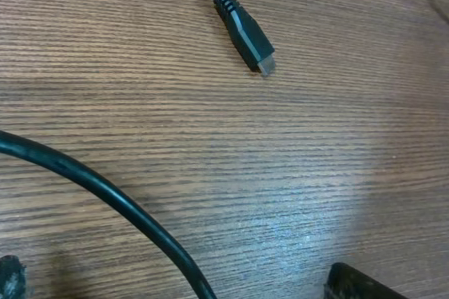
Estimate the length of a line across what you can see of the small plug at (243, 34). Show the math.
Physical span ~ 1.4 cm
Endpoints: (233, 41), (258, 25)
Apparent span = sqrt((258 - 233)**2 + (41 - 25)**2) = 30 px
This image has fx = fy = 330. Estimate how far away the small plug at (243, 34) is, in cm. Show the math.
Depth = focal length * physical span / apparent span = 330 * 1.4 / 30 = 15.4 cm
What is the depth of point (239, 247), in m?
0.144
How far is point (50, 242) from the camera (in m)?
0.118
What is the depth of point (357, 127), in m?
0.183
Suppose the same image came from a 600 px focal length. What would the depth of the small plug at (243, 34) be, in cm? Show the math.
Depth = focal length * physical span / apparent span = 600 * 1.4 / 30 = 28.0 cm
